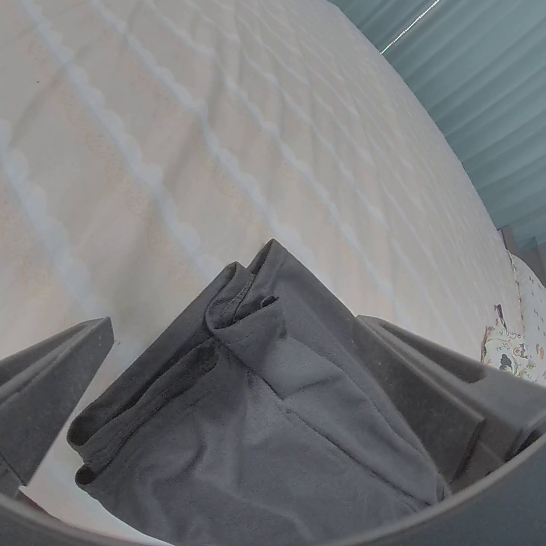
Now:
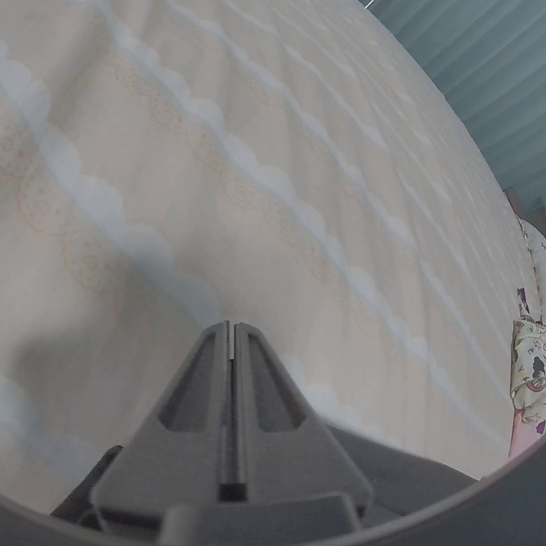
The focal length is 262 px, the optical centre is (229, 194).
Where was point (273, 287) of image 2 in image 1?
[301, 216]
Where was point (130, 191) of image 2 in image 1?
[241, 158]
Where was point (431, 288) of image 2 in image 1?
[398, 258]
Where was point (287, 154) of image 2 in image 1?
[310, 157]
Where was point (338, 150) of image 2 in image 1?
[340, 160]
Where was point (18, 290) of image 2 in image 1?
[196, 188]
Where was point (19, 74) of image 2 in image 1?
[184, 92]
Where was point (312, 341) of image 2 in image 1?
[319, 249]
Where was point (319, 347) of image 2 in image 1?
[323, 254]
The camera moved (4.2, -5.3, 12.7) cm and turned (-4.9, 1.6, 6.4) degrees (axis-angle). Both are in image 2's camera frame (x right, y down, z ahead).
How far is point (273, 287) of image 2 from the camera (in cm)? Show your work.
Same point in image 1: (301, 216)
Lens distortion: small
Corrected for the turn = (301, 216) rotated by (4.9, -1.6, -6.4) degrees = (294, 186)
Shift in y = 186 − 287 = -101 px
Pixels from centre = 186 − 194 = -8 px
Depth = (focal length × move down − pixels from centre × move ahead) / shift = (262 × (-5.3) − (-8) × 12.7) / (-101) = (-1388.6 − (-101.6)) / (-101) = -1287 / (-101) = 12.7 cm
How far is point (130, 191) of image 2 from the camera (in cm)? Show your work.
Same point in image 1: (241, 158)
Lens distortion: small
Corrected for the turn = (241, 158) rotated by (4.9, -1.6, -6.4) degrees = (228, 134)
Shift in x = 228 − 130 = 98 px
Pixels from centre = 228 − 229 = -1 px
Depth = (focal length × move right − pixels from centre × move ahead) / shift = (262 × 4.2 − (-1) × 12.7) / 98 = (1100.4 − (-12.7)) / 98 = 1113.1 / 98 = 11.4 cm
